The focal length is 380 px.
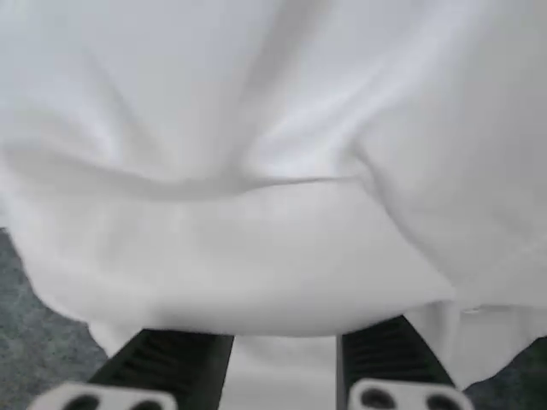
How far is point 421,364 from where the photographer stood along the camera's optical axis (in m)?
0.100

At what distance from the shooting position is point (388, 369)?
0.322 ft

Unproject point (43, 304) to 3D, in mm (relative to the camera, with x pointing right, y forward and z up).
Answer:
(-86, 140, -36)

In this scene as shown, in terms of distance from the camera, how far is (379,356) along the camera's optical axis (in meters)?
0.103

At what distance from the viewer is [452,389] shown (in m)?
0.089

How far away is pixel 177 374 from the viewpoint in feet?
0.319

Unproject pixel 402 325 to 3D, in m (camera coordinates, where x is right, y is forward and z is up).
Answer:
(0.036, 0.115, -0.036)

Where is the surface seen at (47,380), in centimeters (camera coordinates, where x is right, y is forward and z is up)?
(-9.5, 15.6, -7.1)

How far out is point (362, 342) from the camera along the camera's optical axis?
0.108 metres

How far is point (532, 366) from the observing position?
15.4 cm

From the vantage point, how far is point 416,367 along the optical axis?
9.9 centimetres

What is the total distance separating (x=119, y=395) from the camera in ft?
0.279
